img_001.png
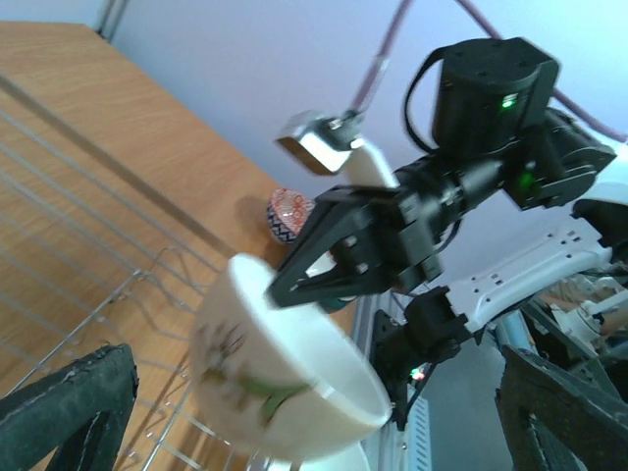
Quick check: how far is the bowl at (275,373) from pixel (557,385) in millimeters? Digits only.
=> 108
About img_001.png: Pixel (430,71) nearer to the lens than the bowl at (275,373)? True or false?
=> False.
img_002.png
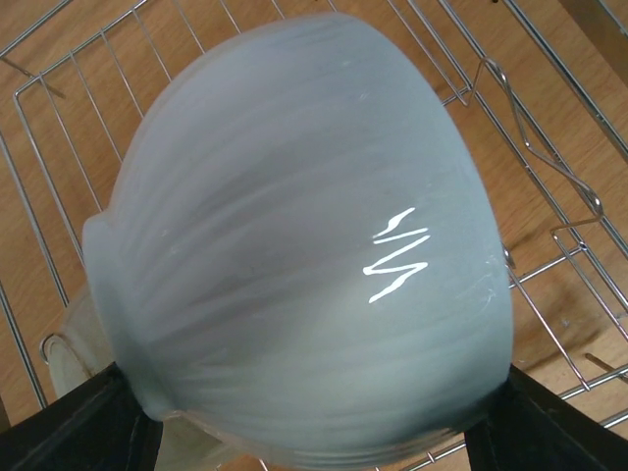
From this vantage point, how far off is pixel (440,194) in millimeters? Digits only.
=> 60
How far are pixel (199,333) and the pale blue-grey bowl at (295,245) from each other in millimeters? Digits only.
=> 23
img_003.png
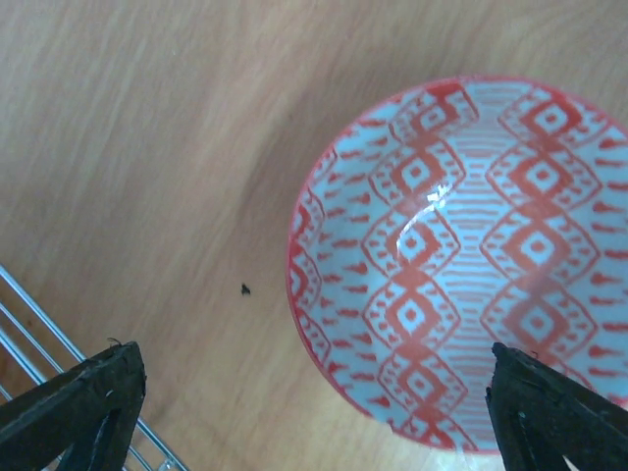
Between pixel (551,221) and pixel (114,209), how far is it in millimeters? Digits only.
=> 199
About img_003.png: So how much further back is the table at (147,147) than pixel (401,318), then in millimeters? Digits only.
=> 32
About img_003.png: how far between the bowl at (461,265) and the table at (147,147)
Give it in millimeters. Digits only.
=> 159
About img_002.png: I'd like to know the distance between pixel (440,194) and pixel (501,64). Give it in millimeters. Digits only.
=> 235
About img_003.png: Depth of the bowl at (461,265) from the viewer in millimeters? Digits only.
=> 162
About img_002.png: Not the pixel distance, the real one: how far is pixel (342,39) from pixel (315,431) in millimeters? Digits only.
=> 69
